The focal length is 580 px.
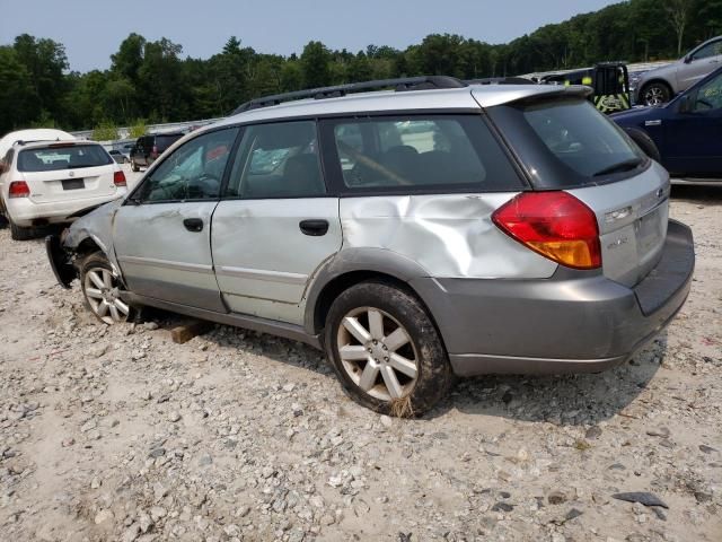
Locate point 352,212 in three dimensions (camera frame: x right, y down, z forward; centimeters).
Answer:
(-4, -30, 298)

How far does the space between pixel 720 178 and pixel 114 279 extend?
700cm

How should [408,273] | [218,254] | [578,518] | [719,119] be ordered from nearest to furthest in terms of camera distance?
[578,518]
[408,273]
[218,254]
[719,119]

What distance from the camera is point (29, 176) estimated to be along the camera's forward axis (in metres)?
8.79

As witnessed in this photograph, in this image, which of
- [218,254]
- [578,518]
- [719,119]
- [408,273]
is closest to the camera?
[578,518]

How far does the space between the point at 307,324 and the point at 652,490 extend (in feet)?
6.15

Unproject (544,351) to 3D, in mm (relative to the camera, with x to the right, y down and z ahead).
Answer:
(816, 359, 2580)

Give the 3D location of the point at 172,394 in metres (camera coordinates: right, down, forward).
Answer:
(-1.21, 0.79, 3.70)

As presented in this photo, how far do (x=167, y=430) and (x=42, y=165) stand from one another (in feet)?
23.9

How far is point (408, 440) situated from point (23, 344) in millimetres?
3587

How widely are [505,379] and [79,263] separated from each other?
3.77 meters

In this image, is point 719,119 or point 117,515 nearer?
point 117,515

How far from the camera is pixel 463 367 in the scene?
2785 millimetres

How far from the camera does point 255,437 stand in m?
3.13

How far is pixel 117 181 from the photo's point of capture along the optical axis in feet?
30.6

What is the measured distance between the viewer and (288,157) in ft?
11.2

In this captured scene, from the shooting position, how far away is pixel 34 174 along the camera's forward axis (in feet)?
28.9

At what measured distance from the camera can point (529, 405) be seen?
3.15 meters

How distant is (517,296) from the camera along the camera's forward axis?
2.54 m

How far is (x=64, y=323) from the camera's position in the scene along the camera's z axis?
517 centimetres

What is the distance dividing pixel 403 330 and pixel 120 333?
2903mm

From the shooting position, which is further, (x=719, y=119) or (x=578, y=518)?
(x=719, y=119)

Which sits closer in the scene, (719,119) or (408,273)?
(408,273)
